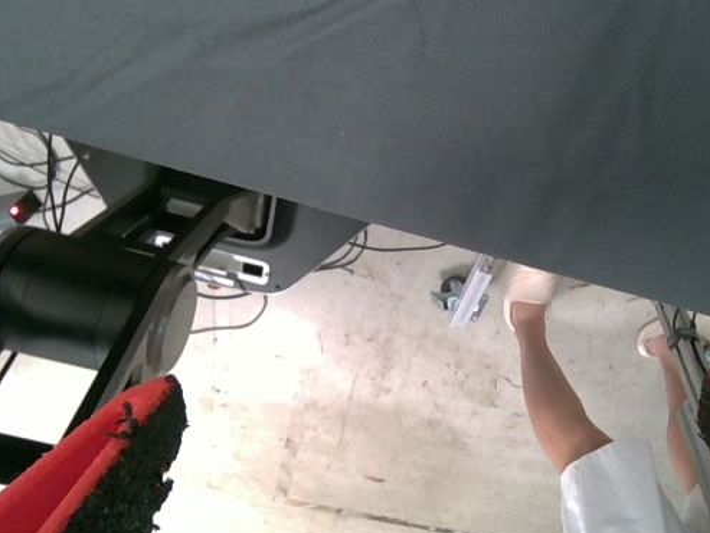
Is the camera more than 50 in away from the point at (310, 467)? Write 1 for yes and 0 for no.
1

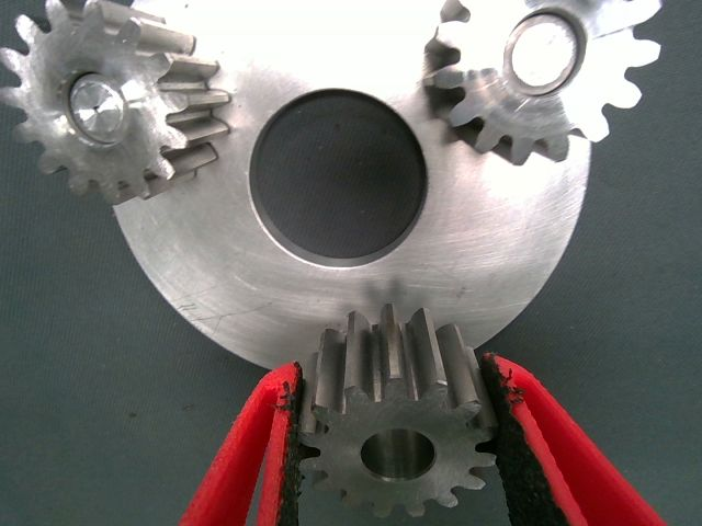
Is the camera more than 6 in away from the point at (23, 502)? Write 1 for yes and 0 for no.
1

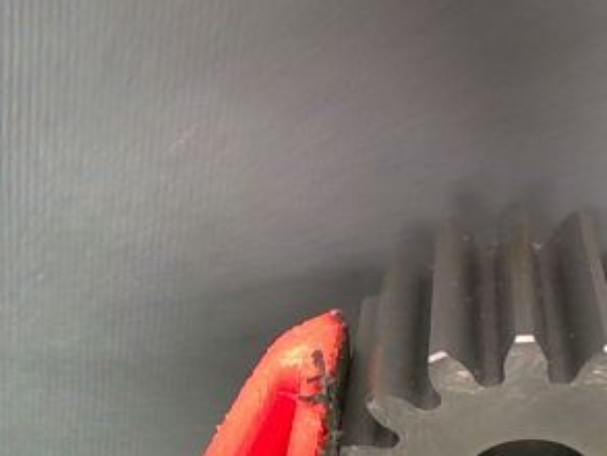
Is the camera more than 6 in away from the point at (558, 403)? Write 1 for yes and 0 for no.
0

